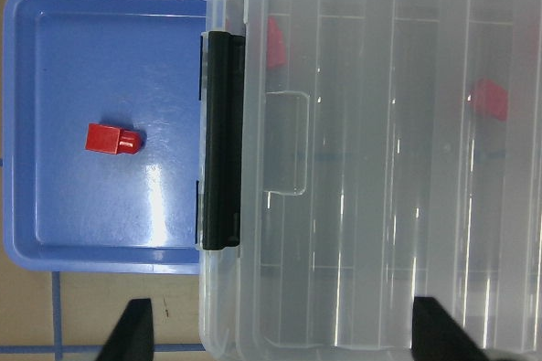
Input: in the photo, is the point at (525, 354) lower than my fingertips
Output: yes
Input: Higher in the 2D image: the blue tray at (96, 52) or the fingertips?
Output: the blue tray at (96, 52)
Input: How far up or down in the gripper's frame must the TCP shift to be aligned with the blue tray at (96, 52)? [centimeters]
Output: 13.7 up
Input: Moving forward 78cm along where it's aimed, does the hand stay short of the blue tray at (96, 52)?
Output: no
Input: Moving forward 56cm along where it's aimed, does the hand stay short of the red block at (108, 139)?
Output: no
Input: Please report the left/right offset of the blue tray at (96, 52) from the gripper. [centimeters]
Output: 20.1 to the left
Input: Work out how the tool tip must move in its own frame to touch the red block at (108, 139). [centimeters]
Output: 17.7 to the left, 3.5 up, 33.0 forward
